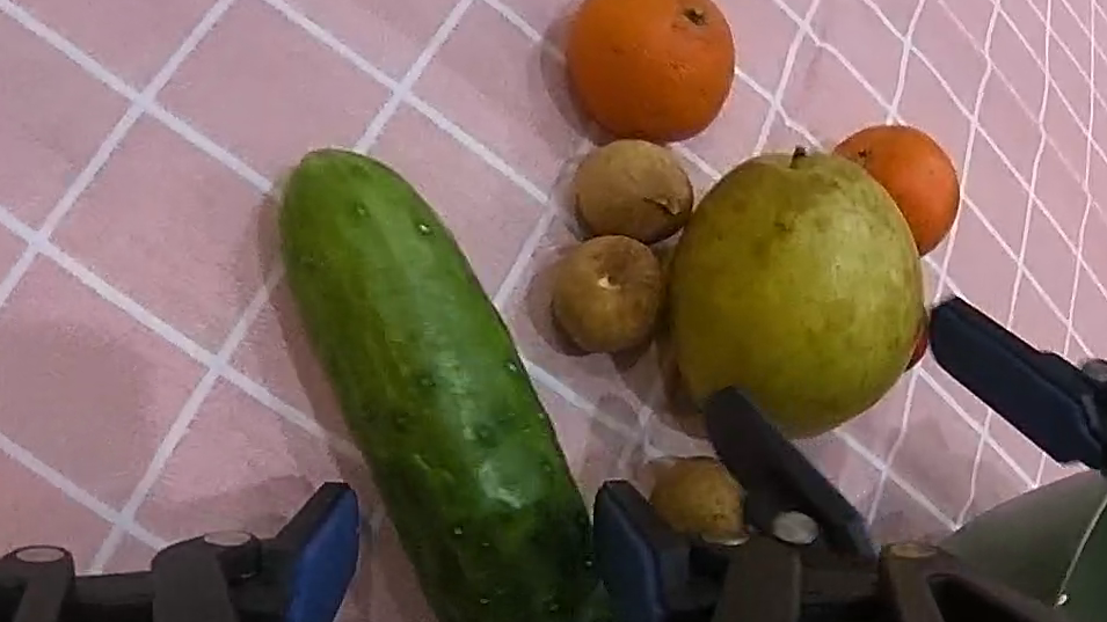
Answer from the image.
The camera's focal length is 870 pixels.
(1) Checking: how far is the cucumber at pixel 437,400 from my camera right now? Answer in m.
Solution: 0.164 m
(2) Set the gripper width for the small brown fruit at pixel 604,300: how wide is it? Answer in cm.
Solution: 2.7 cm
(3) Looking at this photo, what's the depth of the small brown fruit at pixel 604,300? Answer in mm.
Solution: 203 mm
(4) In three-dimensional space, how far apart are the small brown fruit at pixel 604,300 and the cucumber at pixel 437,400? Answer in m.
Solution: 0.056 m
